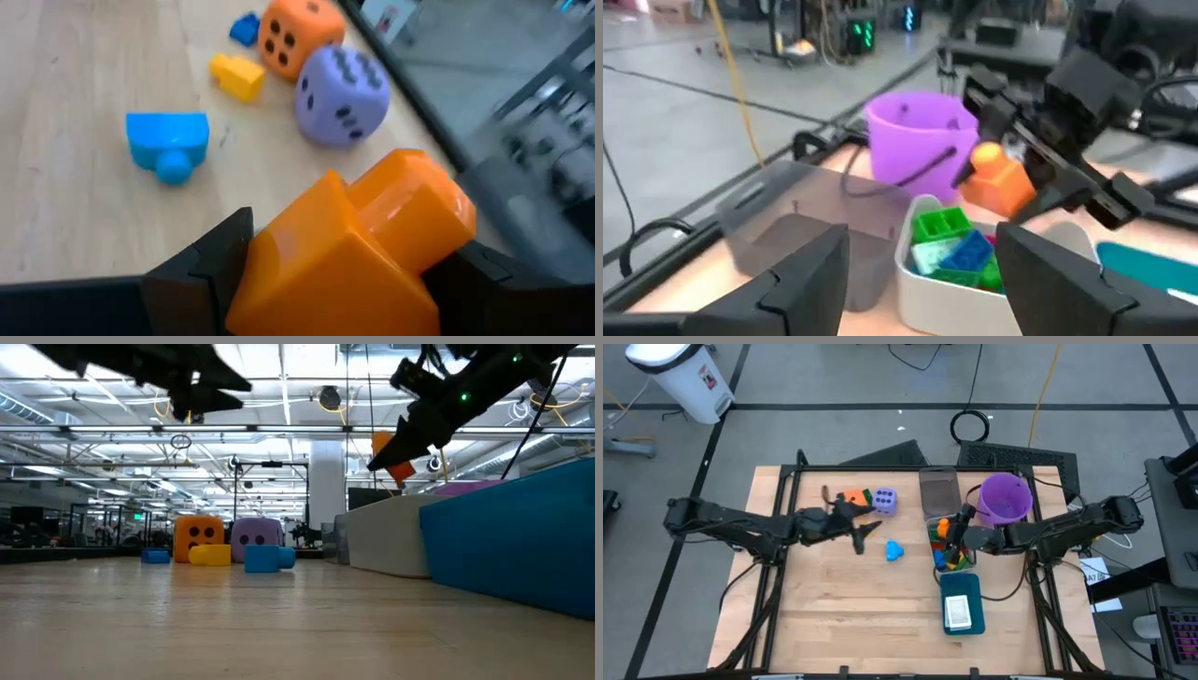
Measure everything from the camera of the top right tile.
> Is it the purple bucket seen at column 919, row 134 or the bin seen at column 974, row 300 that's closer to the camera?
The bin
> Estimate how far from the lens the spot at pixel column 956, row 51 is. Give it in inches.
40.3 inches
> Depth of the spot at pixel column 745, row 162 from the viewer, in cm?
232.0 centimetres
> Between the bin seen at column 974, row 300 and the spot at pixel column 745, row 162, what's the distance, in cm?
227.9 centimetres
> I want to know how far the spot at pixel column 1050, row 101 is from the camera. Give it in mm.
301 millimetres
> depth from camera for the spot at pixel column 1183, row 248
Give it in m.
0.522 metres
